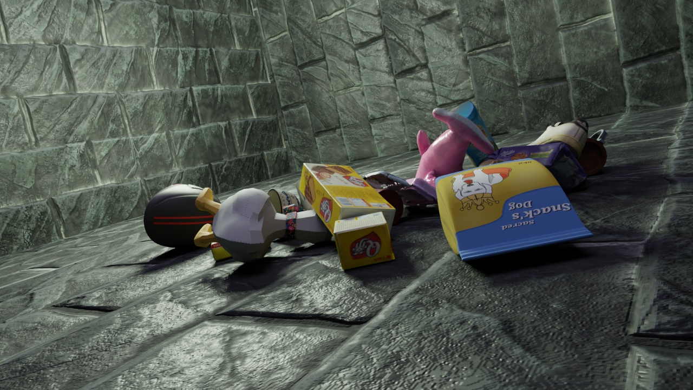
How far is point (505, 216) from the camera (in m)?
0.627
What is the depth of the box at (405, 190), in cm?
109.2
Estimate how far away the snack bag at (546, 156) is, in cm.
101.2
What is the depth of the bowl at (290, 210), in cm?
113.0
